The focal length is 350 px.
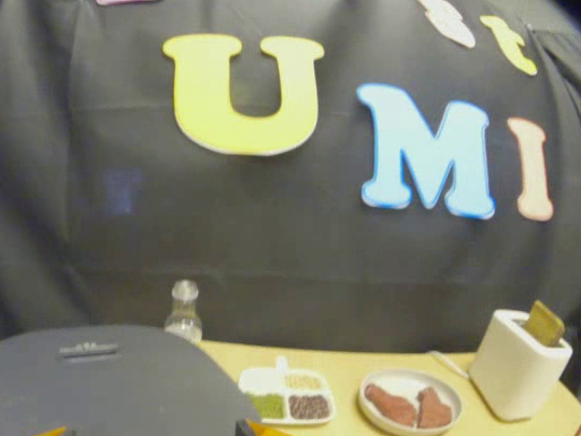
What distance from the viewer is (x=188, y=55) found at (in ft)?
2.22

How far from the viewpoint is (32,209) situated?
0.62m

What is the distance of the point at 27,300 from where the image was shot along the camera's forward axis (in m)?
0.64

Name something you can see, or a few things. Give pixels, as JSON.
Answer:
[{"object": "rice cooker", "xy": [115, 409]}]

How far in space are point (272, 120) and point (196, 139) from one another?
167mm

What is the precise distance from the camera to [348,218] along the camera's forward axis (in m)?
0.76

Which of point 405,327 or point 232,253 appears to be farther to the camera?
point 405,327

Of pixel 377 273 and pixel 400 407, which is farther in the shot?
pixel 377 273

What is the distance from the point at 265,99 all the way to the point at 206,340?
630 mm

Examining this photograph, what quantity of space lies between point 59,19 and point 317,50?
658 mm

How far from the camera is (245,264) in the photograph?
2.397 ft

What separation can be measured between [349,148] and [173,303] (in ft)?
1.71

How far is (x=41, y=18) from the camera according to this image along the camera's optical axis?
2.008 feet

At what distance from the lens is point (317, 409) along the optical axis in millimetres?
485

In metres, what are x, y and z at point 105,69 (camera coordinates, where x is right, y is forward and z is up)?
(-0.381, 0.650, 0.412)

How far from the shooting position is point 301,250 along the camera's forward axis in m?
0.75

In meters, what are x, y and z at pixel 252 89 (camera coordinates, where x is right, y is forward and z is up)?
(-0.061, 0.708, 0.317)
